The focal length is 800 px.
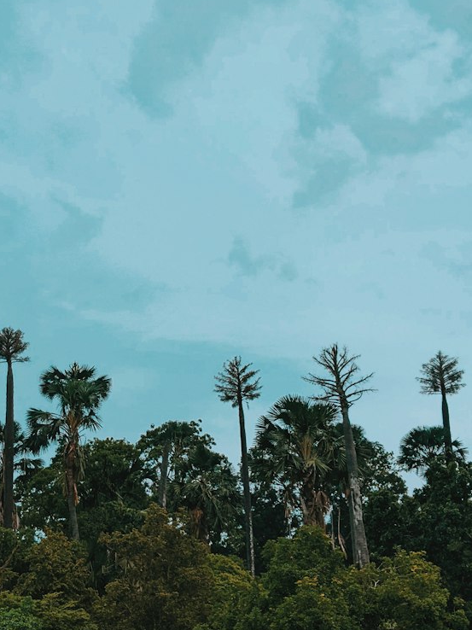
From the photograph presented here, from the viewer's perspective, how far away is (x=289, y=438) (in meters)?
37.0

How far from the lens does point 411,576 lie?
815 inches

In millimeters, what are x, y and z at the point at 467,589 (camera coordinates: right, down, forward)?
(8602, 10326, 31426)

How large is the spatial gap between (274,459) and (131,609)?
13.4 m

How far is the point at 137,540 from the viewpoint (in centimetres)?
2552

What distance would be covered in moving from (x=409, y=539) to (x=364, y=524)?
3.58m

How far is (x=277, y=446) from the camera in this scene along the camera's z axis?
37.0 m

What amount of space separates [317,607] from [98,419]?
20.1 metres

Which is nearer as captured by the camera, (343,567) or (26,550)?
(343,567)

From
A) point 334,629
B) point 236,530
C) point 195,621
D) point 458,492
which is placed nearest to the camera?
point 334,629

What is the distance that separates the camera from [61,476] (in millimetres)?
37209

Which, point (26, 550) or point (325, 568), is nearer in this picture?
point (325, 568)

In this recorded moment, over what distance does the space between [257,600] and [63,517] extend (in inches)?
876

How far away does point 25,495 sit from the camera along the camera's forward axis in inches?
1735

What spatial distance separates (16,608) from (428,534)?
1645 centimetres

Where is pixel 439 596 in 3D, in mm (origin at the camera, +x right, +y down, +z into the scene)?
(4934, 6890, 20402)

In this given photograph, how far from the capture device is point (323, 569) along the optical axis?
2160 centimetres

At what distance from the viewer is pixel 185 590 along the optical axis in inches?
1001

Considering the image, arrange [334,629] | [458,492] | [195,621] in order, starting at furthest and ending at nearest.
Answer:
[458,492]
[195,621]
[334,629]

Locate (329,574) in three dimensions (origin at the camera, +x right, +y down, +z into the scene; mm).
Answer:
(2390, 6818, 21550)

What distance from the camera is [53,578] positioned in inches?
1028

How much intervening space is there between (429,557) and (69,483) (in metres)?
15.6

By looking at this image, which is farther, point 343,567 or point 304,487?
point 304,487
